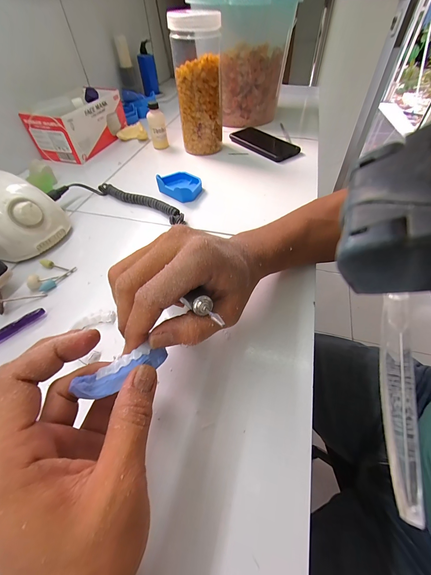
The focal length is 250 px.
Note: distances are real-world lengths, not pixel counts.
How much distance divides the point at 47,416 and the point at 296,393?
199 millimetres

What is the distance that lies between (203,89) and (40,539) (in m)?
0.59

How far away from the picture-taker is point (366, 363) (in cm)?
46.0

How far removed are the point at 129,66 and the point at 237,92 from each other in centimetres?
36.7

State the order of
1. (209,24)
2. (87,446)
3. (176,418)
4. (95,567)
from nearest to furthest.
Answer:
(95,567)
(87,446)
(176,418)
(209,24)

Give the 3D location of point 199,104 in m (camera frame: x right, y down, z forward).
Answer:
(-0.029, -0.350, 0.475)

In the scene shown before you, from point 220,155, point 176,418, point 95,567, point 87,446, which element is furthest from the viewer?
point 220,155

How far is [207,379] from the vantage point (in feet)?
0.78

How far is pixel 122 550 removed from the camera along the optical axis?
0.12 m

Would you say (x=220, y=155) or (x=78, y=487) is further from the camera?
(x=220, y=155)

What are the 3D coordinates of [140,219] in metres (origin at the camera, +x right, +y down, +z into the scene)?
(-0.121, -0.110, 0.409)

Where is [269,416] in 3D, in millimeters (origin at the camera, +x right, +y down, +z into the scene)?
(50, 116, 219)

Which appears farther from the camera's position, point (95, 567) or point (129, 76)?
point (129, 76)

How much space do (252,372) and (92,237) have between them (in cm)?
31.1

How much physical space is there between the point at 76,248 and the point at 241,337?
0.28 meters

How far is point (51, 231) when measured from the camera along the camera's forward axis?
0.36m

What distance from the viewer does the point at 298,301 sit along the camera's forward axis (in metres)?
0.30

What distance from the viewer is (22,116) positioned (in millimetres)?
497

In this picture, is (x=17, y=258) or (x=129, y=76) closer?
(x=17, y=258)

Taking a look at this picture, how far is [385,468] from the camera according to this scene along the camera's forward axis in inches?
14.06

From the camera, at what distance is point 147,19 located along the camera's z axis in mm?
806

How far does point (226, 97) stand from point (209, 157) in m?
0.20

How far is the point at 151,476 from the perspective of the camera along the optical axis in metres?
0.20
